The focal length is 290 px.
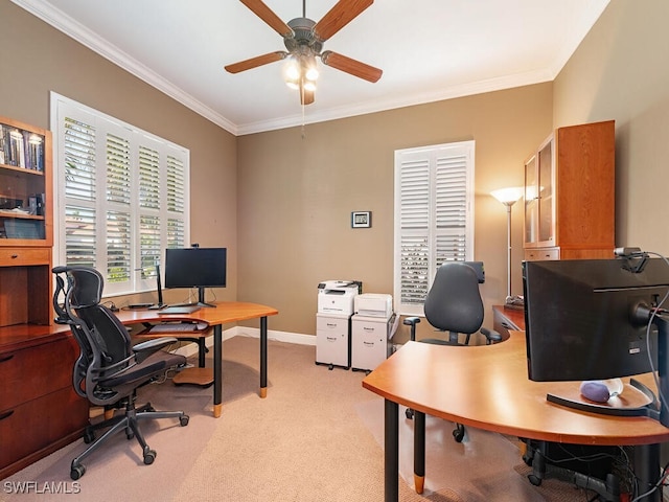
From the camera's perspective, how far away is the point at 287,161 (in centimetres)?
415

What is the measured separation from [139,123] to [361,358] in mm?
3428

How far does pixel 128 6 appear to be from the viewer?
221 cm

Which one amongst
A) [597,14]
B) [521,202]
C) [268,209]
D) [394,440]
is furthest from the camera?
[268,209]

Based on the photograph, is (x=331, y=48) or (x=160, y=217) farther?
(x=160, y=217)

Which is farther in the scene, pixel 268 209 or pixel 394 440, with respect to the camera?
pixel 268 209

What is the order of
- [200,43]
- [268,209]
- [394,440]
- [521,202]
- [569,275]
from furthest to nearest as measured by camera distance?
[268,209] → [521,202] → [200,43] → [394,440] → [569,275]

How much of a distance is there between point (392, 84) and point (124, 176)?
2959mm

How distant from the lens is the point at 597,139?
1.89 metres

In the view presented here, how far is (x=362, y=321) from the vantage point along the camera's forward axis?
3.22m

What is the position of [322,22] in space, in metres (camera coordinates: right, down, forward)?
(-0.07, -1.37, 1.75)

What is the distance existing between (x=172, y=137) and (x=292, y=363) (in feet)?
9.84

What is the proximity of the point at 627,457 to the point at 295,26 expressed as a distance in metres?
2.96

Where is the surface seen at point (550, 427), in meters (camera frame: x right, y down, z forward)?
(0.63, 0.51, 0.85)

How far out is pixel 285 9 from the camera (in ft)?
7.27

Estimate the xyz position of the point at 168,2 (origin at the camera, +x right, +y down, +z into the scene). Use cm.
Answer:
(-122, -183, 216)

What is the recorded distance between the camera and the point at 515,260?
3.11 m

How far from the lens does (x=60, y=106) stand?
2.38 m

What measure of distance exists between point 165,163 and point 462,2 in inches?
127

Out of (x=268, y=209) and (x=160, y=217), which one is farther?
(x=268, y=209)

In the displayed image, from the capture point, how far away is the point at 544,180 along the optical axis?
7.45ft

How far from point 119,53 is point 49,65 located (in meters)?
0.62

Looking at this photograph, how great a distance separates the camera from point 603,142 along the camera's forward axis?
1878 mm
